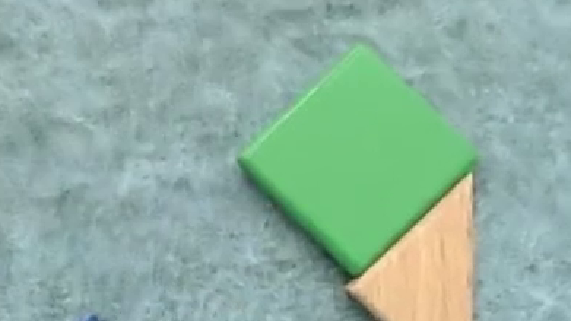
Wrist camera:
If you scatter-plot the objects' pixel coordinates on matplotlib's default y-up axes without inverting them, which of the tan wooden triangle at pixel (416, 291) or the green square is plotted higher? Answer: the tan wooden triangle
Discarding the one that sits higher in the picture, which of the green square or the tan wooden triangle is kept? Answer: the tan wooden triangle
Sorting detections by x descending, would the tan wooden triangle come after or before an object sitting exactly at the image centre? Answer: before
